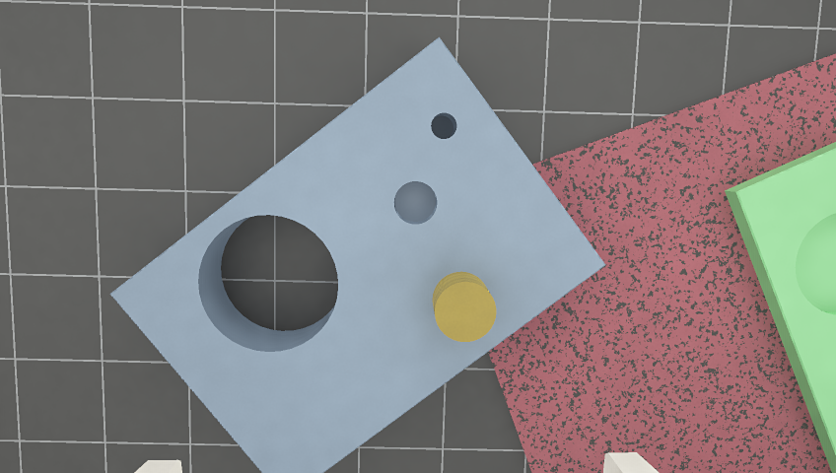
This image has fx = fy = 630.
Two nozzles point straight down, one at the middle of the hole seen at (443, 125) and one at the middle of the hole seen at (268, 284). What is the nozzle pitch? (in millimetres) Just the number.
77
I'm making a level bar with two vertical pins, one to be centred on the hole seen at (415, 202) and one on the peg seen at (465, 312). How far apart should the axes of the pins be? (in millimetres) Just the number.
36
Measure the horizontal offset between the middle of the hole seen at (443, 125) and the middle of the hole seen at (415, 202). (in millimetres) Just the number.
26
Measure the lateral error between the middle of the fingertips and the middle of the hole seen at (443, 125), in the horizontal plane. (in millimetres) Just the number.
80
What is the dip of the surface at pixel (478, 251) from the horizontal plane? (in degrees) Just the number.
0
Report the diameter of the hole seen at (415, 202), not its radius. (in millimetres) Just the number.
14
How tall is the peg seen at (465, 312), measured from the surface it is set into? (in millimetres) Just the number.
17
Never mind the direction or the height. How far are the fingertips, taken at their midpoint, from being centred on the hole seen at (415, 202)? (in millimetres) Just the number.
54
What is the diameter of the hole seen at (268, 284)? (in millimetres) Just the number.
46
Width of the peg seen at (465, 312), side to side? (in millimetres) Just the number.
19
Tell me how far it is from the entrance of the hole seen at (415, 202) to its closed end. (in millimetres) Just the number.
9
